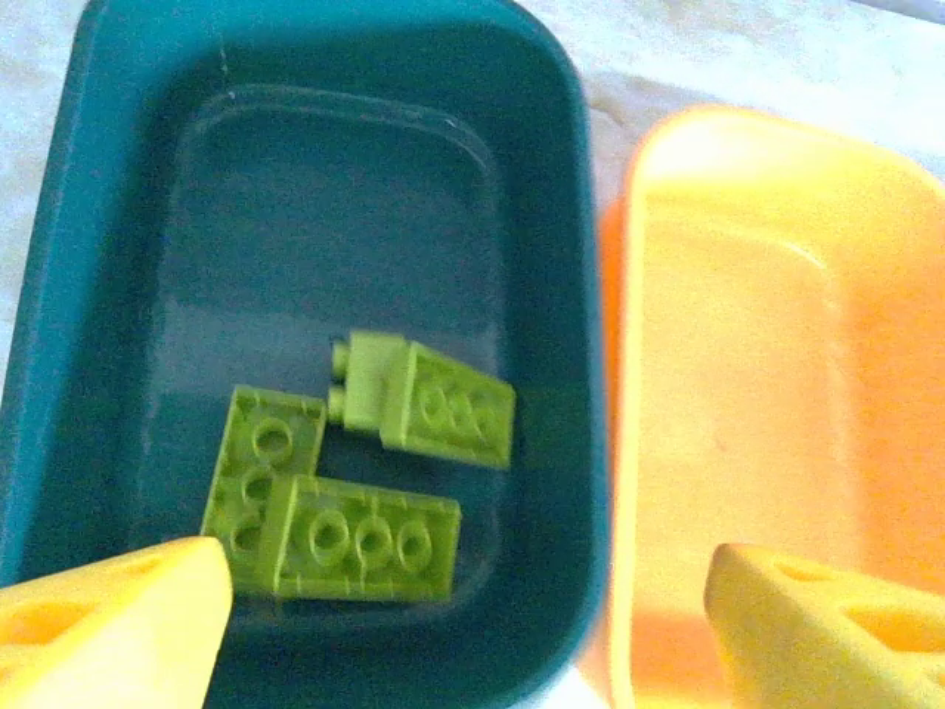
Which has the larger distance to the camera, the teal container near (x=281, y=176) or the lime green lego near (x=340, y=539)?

The teal container.

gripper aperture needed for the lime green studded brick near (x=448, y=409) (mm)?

About 33 mm.

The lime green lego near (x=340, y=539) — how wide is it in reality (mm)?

About 35 mm.

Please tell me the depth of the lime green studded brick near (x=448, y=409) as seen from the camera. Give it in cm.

About 20.2 cm.

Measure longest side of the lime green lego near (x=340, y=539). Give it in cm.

About 6.5 cm.

